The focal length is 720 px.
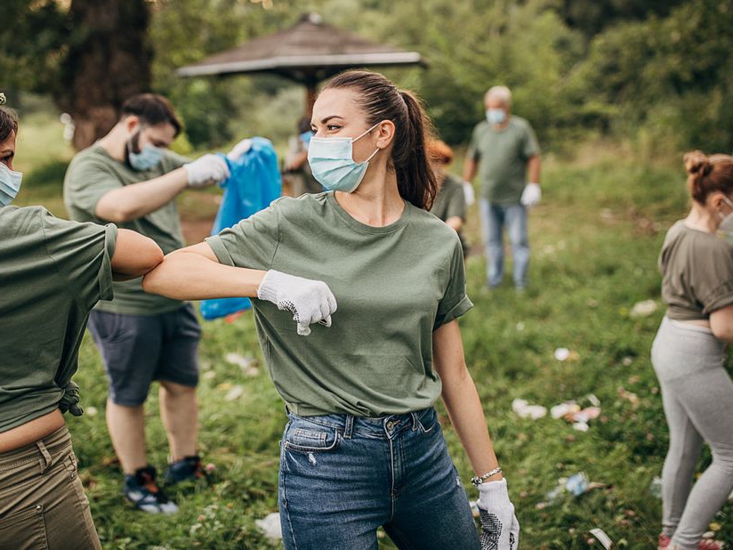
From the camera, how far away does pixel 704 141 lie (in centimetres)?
1169

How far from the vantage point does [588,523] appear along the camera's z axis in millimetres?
3670

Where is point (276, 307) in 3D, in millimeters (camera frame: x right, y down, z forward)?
(-249, 89, 1961)

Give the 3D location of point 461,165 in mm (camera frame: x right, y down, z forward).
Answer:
(2120, -2472, 16289)

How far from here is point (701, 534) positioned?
10.7 feet

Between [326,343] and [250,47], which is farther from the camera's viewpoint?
[250,47]

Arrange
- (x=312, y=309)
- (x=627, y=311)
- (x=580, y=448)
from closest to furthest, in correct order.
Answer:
(x=312, y=309) → (x=580, y=448) → (x=627, y=311)

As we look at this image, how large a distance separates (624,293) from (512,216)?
1362mm

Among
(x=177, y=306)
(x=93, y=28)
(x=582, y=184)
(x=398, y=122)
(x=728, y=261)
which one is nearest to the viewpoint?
(x=398, y=122)

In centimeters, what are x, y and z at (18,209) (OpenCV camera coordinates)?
(-92, -17, 184)

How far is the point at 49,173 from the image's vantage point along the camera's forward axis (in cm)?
1168

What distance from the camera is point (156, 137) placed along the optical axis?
3675 mm

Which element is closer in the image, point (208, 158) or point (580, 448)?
point (208, 158)

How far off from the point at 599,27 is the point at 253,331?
2491 cm

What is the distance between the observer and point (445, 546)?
2057mm

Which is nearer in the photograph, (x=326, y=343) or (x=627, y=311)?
(x=326, y=343)

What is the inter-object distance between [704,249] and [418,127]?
1.57 m

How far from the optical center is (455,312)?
2.17 metres

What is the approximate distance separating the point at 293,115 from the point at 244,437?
2185cm

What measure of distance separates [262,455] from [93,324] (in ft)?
4.31

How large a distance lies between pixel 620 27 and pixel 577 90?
626 cm

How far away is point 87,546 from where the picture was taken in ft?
6.62

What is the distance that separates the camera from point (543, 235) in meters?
9.85
